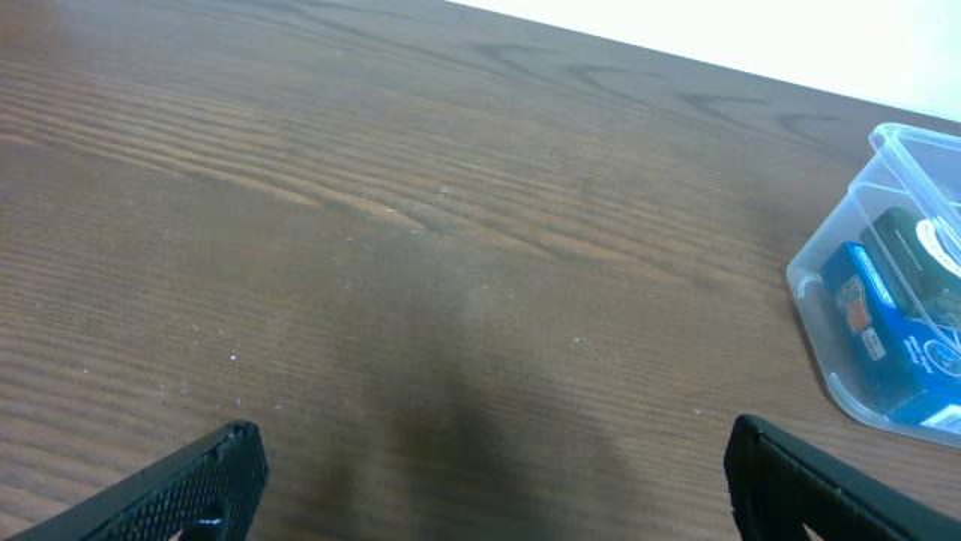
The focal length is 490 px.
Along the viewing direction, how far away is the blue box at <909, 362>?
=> 8.4 inches
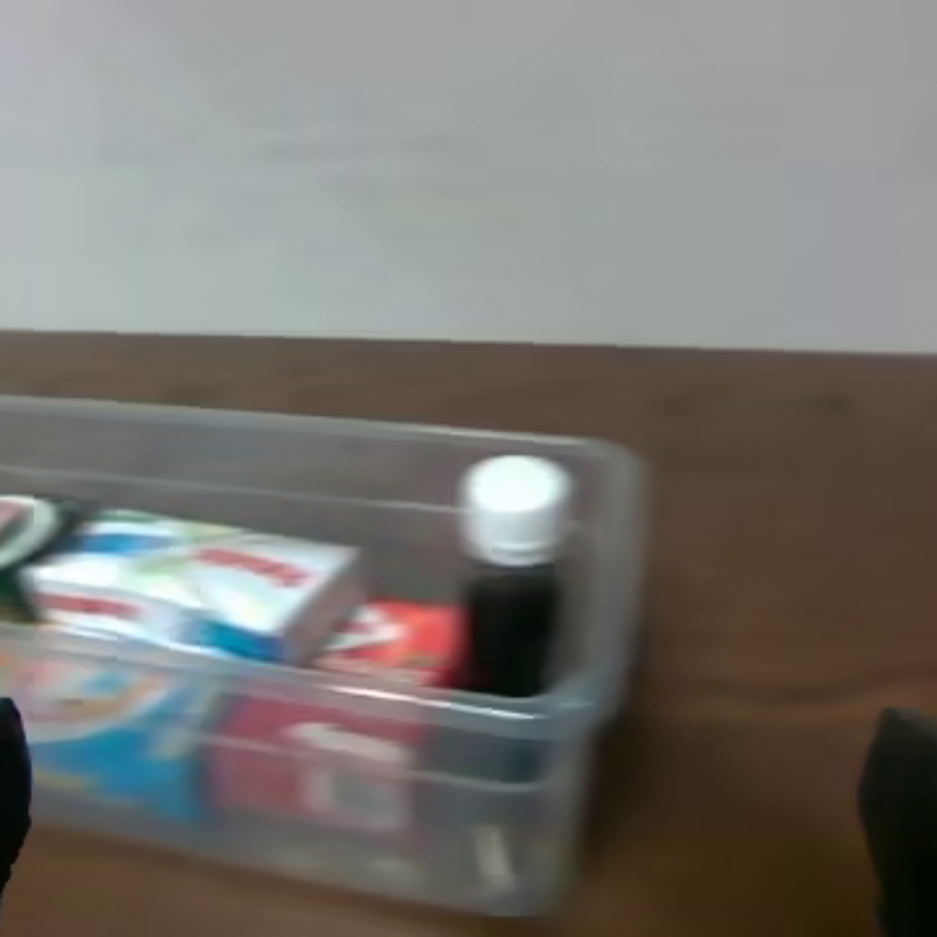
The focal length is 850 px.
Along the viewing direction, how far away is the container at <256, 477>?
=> 13.2 inches
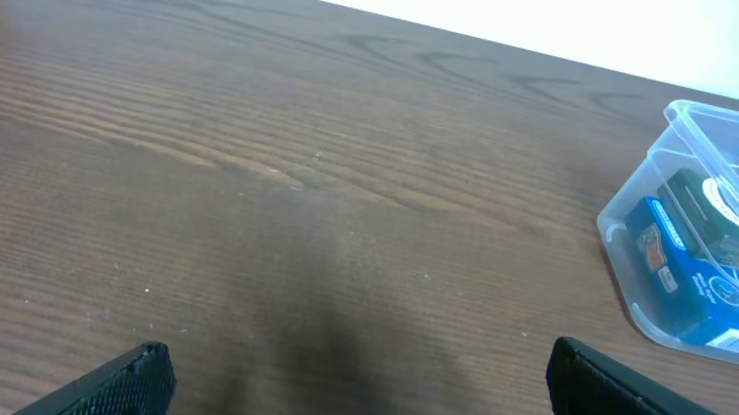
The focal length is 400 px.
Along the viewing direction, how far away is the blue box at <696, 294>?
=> 8.4 inches
